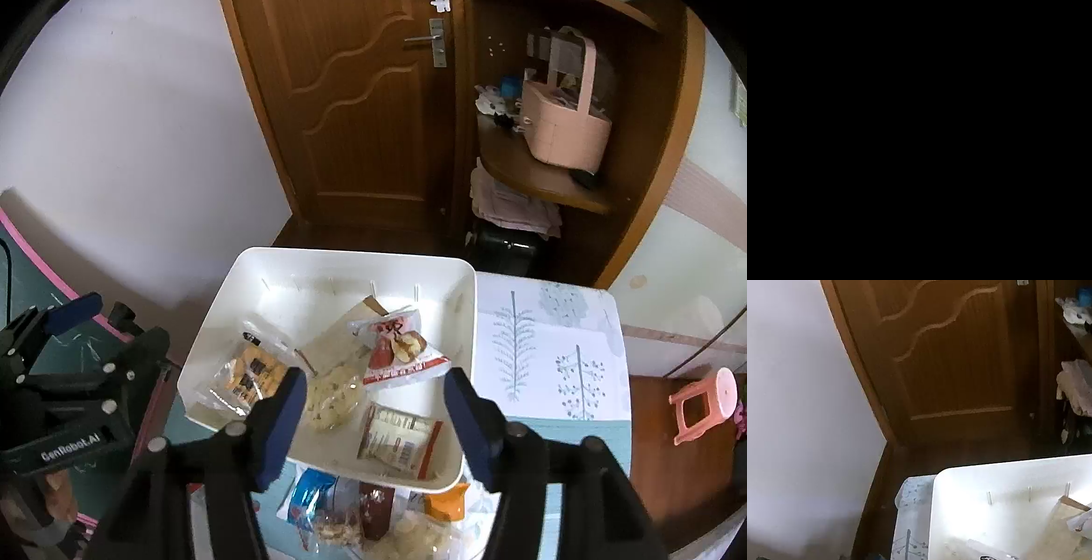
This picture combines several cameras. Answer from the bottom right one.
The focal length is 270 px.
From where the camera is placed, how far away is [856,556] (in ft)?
3.419

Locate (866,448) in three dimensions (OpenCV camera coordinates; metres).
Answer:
(-0.268, 0.134, 1.335)

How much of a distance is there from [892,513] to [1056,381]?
985mm

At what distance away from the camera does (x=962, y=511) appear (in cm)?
37.9

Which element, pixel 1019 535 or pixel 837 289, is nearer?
pixel 1019 535

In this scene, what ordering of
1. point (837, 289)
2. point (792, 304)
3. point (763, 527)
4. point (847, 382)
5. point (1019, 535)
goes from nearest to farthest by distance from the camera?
point (1019, 535) < point (763, 527) < point (792, 304) < point (837, 289) < point (847, 382)

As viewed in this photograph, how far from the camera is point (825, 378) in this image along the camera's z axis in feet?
3.535

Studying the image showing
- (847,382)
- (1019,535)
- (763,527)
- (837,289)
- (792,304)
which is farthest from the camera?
(847,382)

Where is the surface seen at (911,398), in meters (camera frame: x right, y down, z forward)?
(-0.041, -0.108, 1.363)

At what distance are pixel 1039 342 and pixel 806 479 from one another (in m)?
1.050

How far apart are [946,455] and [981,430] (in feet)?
0.762

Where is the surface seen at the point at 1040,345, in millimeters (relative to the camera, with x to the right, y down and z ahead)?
(483, -335, 1023)

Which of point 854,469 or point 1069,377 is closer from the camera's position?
point 1069,377

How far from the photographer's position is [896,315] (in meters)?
1.101

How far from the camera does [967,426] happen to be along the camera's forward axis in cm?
139.8

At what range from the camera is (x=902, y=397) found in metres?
1.367

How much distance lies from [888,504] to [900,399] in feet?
1.730

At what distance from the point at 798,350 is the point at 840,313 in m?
0.299

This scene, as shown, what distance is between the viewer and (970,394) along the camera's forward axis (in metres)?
1.283

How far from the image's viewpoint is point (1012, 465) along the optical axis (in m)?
0.326

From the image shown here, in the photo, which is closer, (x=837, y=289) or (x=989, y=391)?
(x=837, y=289)

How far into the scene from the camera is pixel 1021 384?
1188mm

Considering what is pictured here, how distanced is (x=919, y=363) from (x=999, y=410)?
0.455 m
